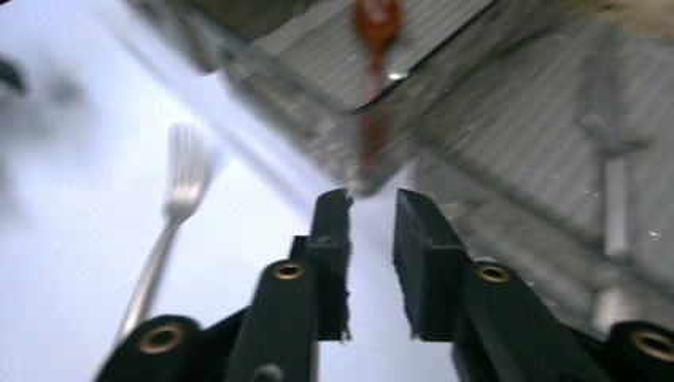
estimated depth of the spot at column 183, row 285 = 19.7cm
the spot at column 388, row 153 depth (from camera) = 19.4cm
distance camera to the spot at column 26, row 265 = 21.9cm
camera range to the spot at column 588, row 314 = 16.6cm
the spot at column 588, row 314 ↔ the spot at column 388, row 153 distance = 12.6cm
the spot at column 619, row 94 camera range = 22.7cm
